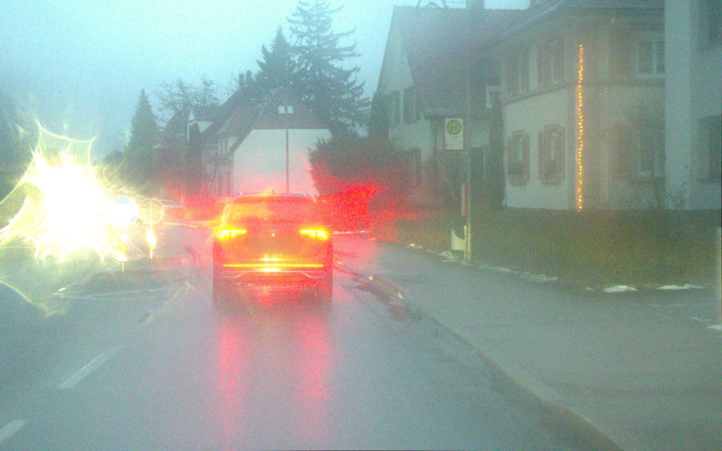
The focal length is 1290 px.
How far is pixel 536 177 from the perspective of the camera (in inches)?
1633

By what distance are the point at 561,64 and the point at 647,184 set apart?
5.02 meters

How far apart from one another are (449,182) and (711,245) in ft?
120

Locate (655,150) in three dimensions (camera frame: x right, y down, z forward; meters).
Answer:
(8.39, -1.96, 36.36)

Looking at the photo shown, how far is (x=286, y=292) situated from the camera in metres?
18.3

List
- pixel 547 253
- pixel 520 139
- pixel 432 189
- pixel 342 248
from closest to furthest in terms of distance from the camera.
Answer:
1. pixel 342 248
2. pixel 547 253
3. pixel 520 139
4. pixel 432 189

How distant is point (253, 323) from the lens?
18.4 meters

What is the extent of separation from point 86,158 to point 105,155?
36cm

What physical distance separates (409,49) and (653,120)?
27.8 meters

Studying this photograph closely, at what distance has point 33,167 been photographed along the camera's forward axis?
2317 cm

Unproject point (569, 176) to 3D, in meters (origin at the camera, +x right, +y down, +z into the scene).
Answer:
(6.13, -1.30, 37.47)

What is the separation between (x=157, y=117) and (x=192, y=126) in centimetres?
66

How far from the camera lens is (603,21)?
36049mm

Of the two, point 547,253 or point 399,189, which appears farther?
point 399,189

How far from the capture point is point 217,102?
23835mm

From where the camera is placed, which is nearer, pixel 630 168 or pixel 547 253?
pixel 547 253

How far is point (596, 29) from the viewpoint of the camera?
3602 cm

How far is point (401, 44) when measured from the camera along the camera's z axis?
201ft

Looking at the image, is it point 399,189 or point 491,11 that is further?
point 491,11

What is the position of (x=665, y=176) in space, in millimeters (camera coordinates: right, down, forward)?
(8661, -1257, 36409)

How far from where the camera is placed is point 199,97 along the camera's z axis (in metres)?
23.7

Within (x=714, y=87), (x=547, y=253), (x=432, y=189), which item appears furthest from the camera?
(x=432, y=189)

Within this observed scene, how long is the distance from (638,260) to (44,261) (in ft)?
35.3
